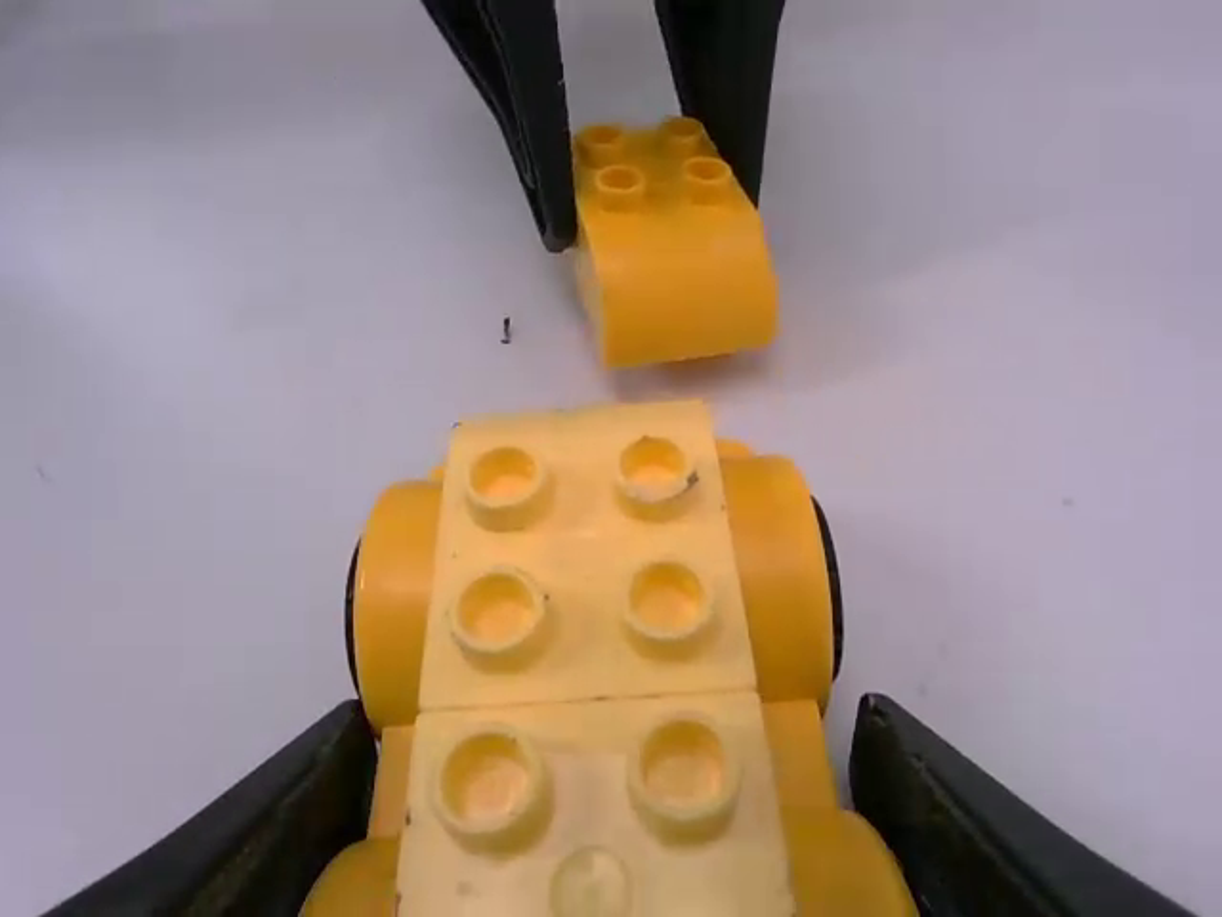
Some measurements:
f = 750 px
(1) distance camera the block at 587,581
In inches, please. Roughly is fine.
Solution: The block at 587,581 is at a depth of 3 in.
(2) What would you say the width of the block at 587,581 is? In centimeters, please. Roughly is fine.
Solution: The block at 587,581 is roughly 3 cm across.
